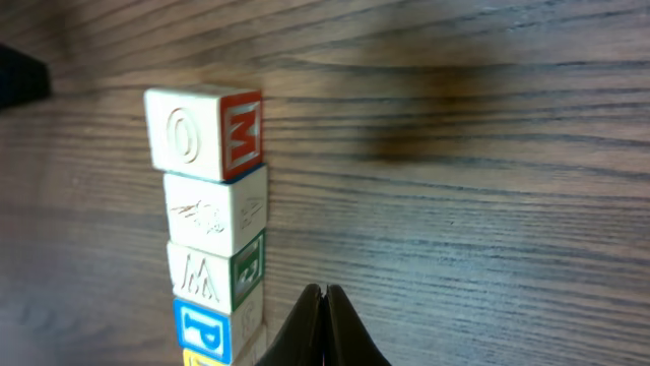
The depth at the spot at 463,51 is 10 cm.
Of the spot at 212,334 and the spot at 214,168, the one in front from the camera's view is the spot at 214,168.
The camera sees the spot at 643,238 at a depth of 10 cm.
The camera sees the spot at 495,344 at a depth of 13 cm.
The spot at 297,253 appears at a camera distance of 15 cm.
